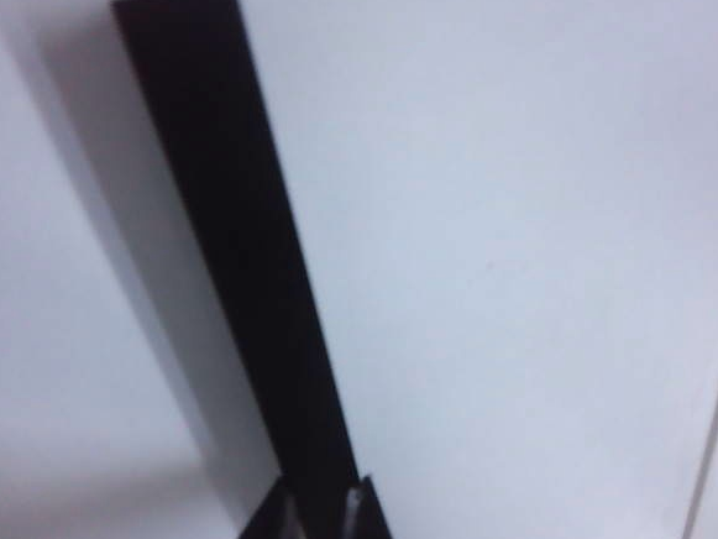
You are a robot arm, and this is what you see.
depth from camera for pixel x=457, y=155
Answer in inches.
3.5

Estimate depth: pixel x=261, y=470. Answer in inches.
4.3

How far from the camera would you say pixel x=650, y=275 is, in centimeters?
11.5

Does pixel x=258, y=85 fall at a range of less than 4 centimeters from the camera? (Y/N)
N

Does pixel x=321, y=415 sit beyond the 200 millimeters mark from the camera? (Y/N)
N

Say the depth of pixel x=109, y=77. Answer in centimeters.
7.2

